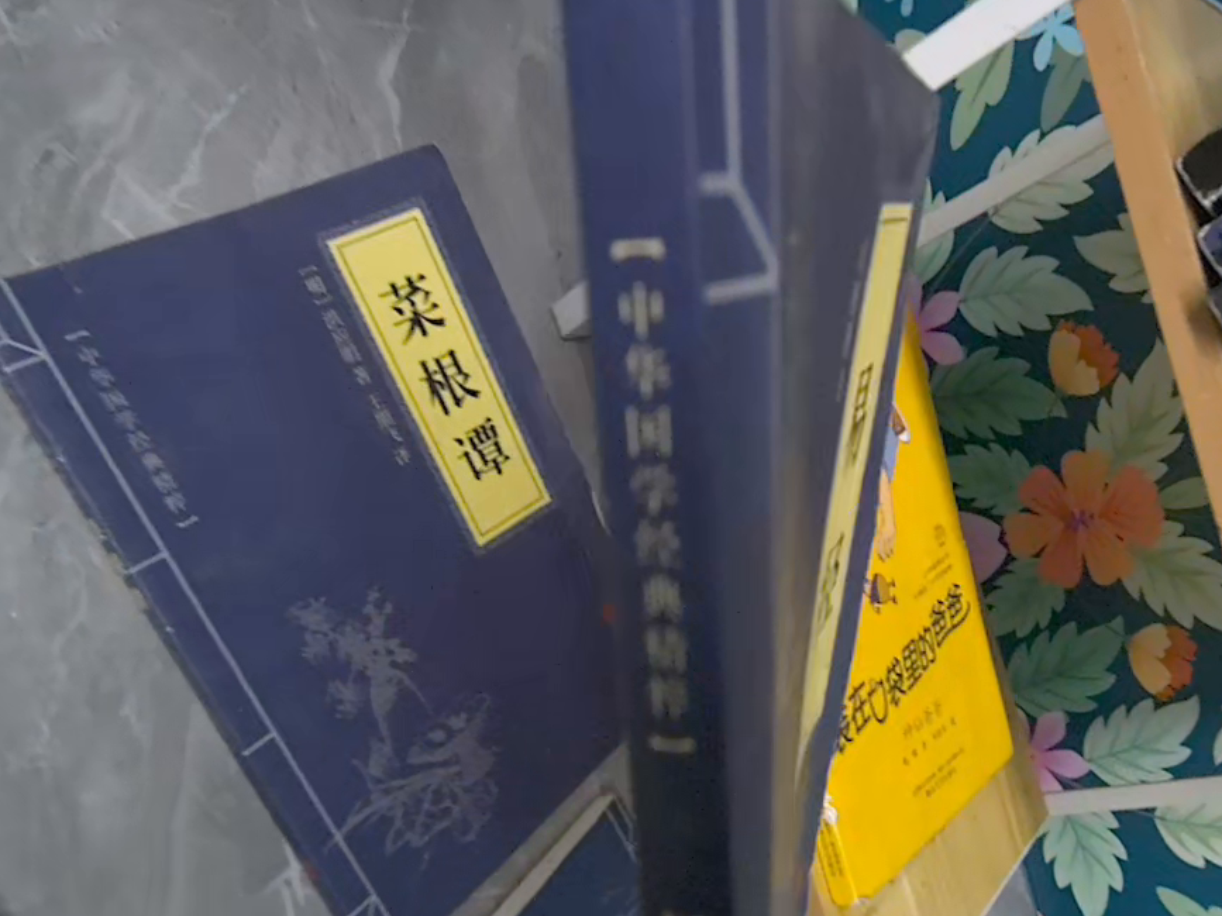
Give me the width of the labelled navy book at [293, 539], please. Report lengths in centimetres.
My estimate is 13.2 cm.

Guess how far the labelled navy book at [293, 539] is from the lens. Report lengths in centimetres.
Its depth is about 25.3 cm.

